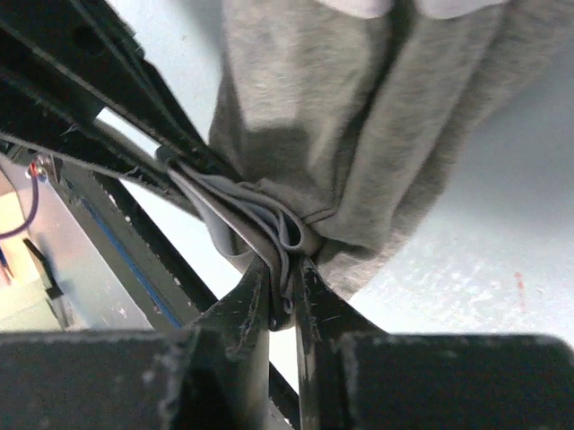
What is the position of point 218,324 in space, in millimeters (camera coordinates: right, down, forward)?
(-14, 23, 79)

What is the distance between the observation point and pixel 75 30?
11.5 cm

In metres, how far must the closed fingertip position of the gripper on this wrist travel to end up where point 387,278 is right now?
0.043

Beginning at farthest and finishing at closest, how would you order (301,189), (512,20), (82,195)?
(82,195) > (301,189) > (512,20)

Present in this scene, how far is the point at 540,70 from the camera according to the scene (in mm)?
86

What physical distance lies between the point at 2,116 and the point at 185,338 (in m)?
0.117

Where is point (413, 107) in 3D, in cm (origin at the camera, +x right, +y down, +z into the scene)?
(3.0, -2.6, 9.3)

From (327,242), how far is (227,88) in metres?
0.066

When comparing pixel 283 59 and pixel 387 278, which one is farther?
pixel 387 278

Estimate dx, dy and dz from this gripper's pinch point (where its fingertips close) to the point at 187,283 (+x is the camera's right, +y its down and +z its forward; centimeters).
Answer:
(-7.9, 3.7, 16.1)

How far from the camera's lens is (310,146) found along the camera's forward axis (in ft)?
0.421

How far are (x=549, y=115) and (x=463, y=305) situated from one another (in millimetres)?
69

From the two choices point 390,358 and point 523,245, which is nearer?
point 390,358

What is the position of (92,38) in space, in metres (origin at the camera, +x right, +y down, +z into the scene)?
(-0.060, -0.055, 0.119)

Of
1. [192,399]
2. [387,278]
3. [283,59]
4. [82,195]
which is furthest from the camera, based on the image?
[82,195]

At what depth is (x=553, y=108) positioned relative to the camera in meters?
0.096

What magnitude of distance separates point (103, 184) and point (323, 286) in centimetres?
30.7

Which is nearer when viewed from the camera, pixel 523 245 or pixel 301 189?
pixel 523 245

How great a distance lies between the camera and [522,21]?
0.261ft

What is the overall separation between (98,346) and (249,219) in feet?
0.347

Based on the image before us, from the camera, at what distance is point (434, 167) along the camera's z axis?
112 mm

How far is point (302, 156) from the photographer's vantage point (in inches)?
5.24

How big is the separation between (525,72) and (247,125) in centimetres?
8.5

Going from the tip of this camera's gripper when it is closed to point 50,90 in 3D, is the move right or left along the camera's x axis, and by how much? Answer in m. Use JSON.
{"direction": "left", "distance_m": 0.075}

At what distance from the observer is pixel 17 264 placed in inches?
32.19

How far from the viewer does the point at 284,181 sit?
0.462ft

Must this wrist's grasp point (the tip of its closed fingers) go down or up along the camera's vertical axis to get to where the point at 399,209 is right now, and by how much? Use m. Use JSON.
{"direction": "up", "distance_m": 0.020}
